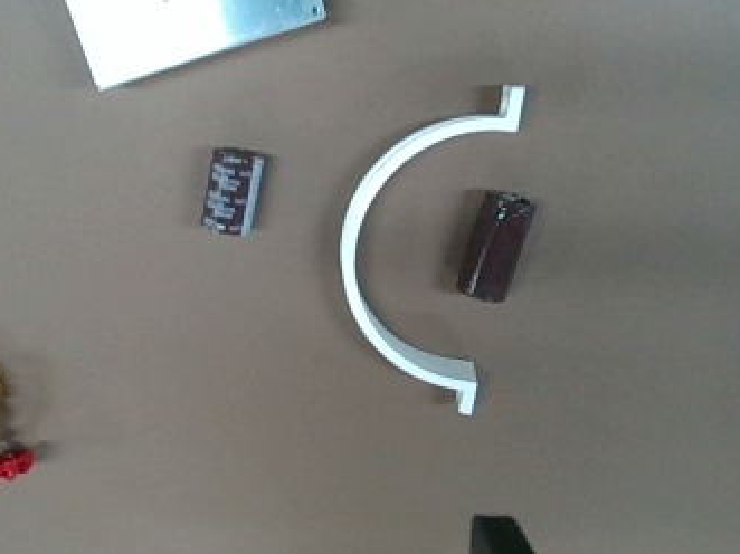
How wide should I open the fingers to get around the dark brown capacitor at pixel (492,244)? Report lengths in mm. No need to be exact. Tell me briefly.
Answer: It's about 30 mm across.
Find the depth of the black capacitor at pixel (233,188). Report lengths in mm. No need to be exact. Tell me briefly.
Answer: Around 492 mm.
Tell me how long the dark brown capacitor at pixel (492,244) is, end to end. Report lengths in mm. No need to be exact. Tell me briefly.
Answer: around 63 mm
